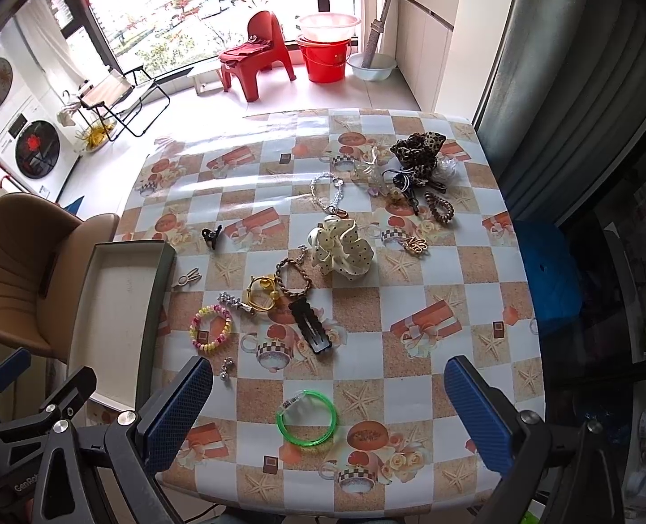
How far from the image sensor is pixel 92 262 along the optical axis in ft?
1.350

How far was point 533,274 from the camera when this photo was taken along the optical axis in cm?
50.7

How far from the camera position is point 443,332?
0.347 metres

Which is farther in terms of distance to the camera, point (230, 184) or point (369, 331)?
point (230, 184)

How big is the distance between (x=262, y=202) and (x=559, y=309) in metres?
0.692

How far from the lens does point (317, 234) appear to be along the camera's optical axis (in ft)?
1.203

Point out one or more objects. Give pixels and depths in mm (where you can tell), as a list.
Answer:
- green bangle [307,423]
- blue stool [545,275]: 501 mm
- empty grey tray [111,316]: 387 mm
- cream polka-dot scrunchie [342,249]: 372 mm
- leopard scrunchie [418,155]: 430 mm
- pastel bead bracelet [210,327]

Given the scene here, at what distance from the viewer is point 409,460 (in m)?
0.274

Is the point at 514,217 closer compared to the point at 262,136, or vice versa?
the point at 262,136

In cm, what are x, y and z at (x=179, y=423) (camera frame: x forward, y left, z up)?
(7.8, 5.3, -5.8)

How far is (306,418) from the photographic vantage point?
0.313m

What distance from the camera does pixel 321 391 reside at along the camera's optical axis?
0.328 metres

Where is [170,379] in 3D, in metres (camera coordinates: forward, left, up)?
(0.343, 0.234, -0.174)

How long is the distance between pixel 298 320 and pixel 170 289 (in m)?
0.225

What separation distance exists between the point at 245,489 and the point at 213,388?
0.505 feet

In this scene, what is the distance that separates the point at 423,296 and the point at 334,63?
166.7 cm

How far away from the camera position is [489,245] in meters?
0.396
